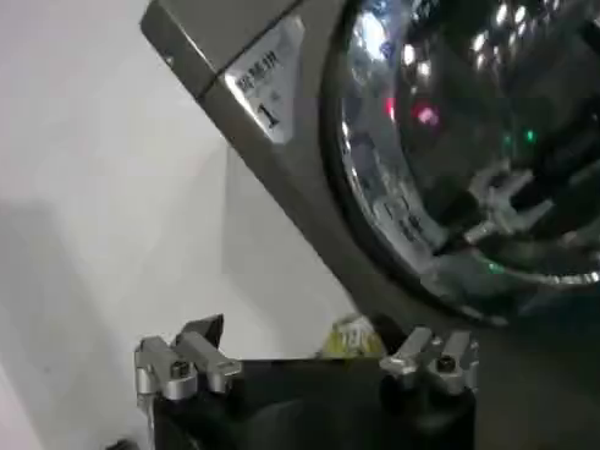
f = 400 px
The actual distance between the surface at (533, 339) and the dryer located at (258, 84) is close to 0.532 m.
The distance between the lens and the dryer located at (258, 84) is 0.529 m.
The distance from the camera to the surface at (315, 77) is 0.536 m.
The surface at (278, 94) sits 0.532 m from the camera.
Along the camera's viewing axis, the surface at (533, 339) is 0.596 m out.
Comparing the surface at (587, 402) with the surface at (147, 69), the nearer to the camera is the surface at (587, 402).
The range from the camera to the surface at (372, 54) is 0.500 m.
